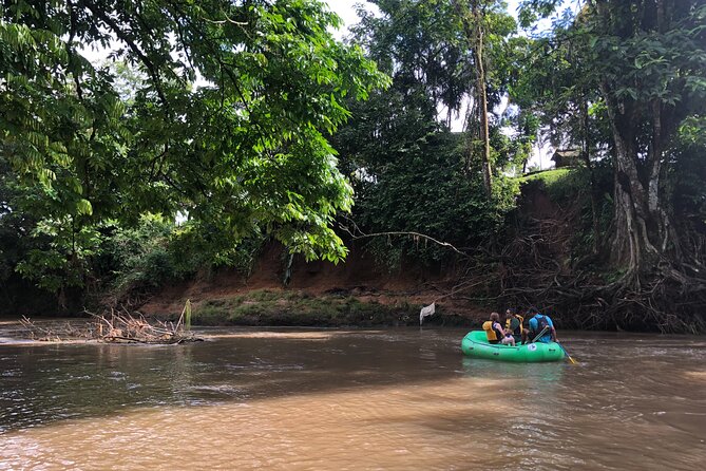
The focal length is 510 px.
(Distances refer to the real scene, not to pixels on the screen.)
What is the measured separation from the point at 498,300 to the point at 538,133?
418 inches

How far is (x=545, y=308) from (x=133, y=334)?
1518 centimetres

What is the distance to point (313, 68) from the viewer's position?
20.4 feet

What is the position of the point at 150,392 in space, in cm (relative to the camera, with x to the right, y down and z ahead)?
(-354, 274, 894)

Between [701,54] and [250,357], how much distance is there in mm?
15547

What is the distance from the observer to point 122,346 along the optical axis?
53.4 ft

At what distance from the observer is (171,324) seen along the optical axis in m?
17.8

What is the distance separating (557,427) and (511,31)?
22.5 meters

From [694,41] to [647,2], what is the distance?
345 cm

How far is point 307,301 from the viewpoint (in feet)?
84.4

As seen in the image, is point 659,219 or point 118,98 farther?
point 659,219

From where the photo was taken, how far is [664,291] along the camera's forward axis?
17.2 m

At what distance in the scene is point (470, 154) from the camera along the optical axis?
24.6 meters

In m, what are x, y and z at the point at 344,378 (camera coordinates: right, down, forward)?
(-0.17, 2.88, 10.32)

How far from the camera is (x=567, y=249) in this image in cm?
2241

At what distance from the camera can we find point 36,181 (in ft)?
19.0

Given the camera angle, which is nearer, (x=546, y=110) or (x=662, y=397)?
(x=662, y=397)

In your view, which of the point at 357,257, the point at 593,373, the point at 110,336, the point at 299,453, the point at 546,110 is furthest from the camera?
the point at 357,257

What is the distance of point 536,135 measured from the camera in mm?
27328

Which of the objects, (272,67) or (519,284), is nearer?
(272,67)

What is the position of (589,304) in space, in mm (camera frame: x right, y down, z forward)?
(8771, 2565, 18984)

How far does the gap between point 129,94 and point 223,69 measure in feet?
95.3

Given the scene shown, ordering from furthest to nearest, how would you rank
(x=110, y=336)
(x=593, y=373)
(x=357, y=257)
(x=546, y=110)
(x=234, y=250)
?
(x=357, y=257) > (x=546, y=110) > (x=110, y=336) > (x=593, y=373) > (x=234, y=250)
